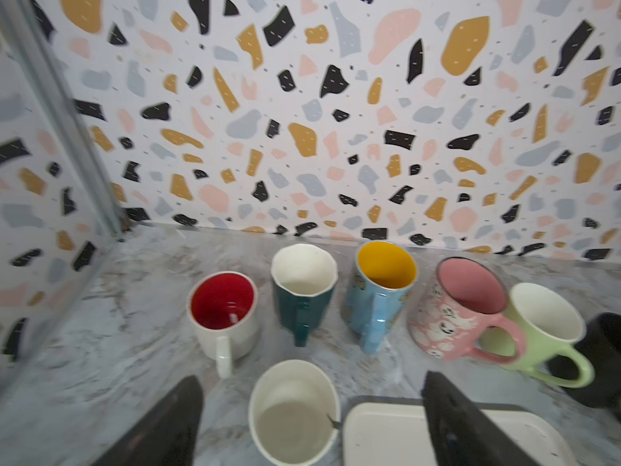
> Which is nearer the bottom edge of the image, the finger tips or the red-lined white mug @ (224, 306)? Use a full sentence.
The finger tips are closer to the bottom edge than the red-lined white mug @ (224, 306).
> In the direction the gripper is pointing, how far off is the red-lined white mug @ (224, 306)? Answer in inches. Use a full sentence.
Looking down the gripper's axis, the fingertips are behind the red-lined white mug @ (224, 306) by 9.6 in.
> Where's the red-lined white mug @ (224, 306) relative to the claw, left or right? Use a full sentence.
With respect to the fingers, the red-lined white mug @ (224, 306) is located on the left.
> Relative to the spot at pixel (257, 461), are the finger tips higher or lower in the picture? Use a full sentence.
The finger tips are higher in the picture.
